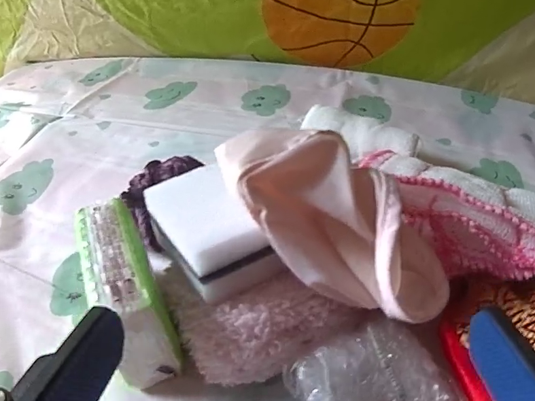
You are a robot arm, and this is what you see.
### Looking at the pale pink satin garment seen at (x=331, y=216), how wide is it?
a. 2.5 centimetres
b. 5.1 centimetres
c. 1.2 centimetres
b. 5.1 centimetres

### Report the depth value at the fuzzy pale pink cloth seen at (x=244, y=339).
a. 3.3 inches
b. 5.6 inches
b. 5.6 inches

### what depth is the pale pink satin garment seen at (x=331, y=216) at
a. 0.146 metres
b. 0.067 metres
a. 0.146 metres

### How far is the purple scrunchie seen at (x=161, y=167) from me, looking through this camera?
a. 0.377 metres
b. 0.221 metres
b. 0.221 metres

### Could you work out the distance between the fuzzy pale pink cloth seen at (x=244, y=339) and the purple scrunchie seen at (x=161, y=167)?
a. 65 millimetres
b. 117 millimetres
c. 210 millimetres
b. 117 millimetres

